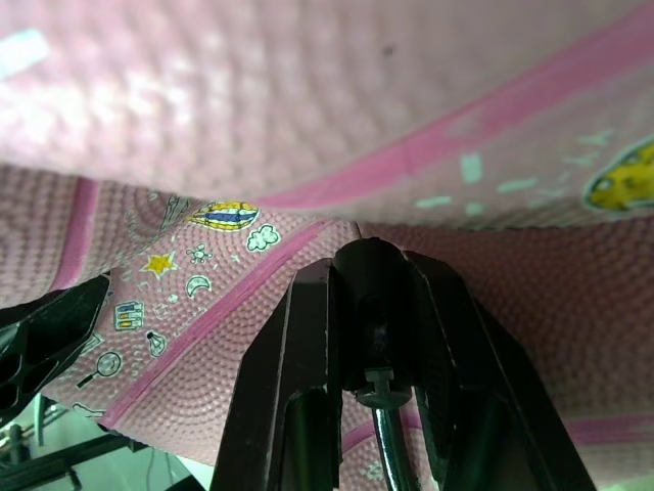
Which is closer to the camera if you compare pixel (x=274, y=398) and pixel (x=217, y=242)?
pixel (x=274, y=398)

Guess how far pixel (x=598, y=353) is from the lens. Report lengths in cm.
about 7.2 centimetres

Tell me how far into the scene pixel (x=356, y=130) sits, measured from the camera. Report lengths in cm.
about 6.2 centimetres

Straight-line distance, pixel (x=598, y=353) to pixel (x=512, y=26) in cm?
about 5.8 centimetres

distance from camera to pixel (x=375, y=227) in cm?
about 10.8 centimetres

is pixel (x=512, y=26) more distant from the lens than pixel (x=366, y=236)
nope

